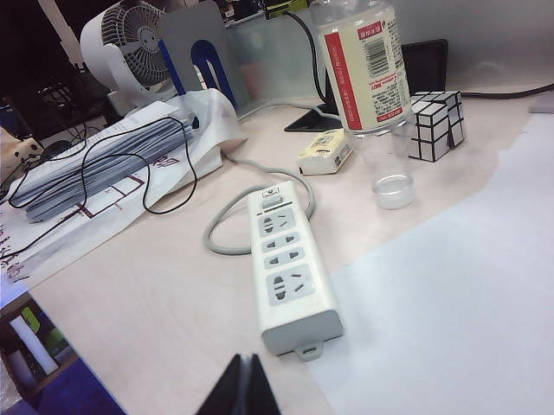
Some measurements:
Operator: Does the power strip @ (286, 265) or the button @ (272, 199) sit farther from the camera? Reply in plain English.
Robot: The button sits farther back.
Operator: the power strip @ (286, 265), width
Answer in cm. Reply in plain English.
Robot: Around 5.5 centimetres across.
